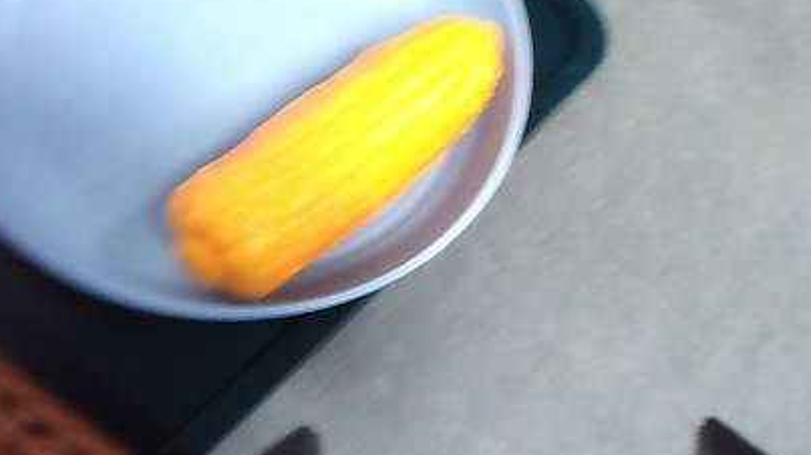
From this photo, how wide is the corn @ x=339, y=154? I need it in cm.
4.6

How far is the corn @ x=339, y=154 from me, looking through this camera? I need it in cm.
29.3

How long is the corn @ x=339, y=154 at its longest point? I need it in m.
0.136

